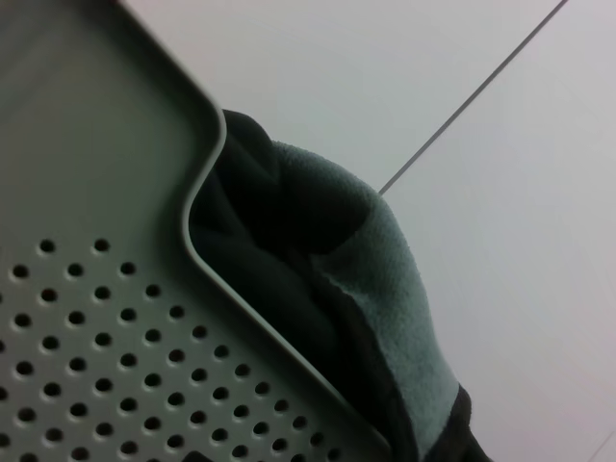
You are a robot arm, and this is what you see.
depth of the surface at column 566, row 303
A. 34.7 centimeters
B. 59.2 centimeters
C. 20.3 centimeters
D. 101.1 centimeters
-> B
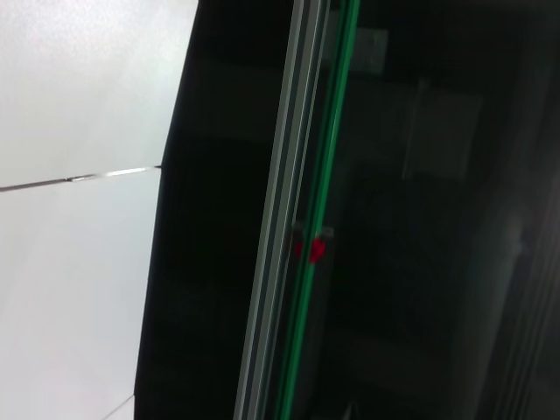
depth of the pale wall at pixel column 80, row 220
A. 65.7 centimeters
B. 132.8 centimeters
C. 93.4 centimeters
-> A
